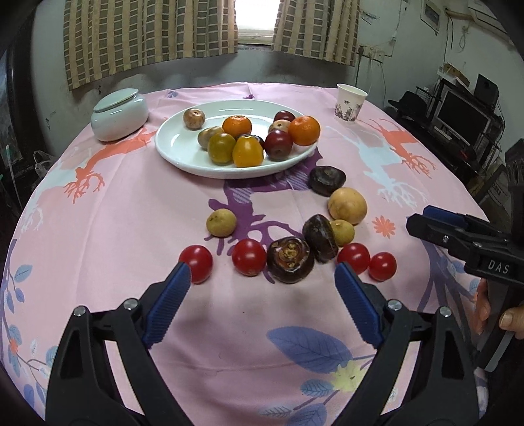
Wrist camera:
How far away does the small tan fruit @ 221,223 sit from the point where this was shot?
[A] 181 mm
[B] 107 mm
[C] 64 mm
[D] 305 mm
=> A
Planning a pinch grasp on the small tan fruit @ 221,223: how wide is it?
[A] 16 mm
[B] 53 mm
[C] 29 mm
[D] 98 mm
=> C
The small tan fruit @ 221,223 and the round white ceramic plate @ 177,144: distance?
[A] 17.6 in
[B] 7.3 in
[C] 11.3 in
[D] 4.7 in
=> B
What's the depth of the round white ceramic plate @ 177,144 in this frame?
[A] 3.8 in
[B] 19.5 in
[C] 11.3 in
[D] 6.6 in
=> C
